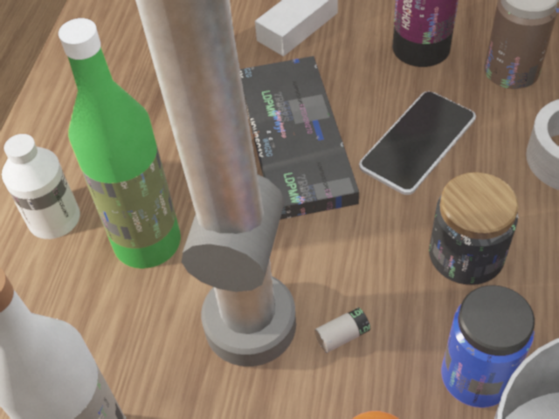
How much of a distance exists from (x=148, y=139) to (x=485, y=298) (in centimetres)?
33.4

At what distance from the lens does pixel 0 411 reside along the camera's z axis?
0.78 meters

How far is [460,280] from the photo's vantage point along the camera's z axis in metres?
0.82

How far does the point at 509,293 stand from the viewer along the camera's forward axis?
0.68 meters

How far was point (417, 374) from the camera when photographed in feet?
2.54

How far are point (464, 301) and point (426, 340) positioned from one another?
4.92 inches

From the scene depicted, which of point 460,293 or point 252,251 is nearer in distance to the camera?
point 252,251

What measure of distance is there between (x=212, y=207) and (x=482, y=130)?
466 mm

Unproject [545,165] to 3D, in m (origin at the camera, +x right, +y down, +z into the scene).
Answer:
(0.296, -0.049, 0.886)

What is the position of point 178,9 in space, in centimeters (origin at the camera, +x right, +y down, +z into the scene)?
(-5.8, -11.5, 45.6)

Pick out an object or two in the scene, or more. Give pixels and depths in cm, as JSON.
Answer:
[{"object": "box", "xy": [298, 137], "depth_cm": 93.3}, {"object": "jar", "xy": [473, 228], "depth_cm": 75.5}, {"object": "bottle", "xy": [39, 188], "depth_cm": 82.7}, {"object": "battery", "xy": [342, 330], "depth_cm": 78.0}]

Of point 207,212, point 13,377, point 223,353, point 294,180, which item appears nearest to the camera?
point 13,377

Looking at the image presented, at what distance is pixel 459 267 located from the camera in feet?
2.63

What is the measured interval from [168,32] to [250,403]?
1.368ft

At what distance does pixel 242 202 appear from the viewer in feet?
2.00

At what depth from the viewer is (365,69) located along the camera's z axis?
1.03m

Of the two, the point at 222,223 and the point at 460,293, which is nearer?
the point at 222,223

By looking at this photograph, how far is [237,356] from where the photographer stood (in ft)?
2.52
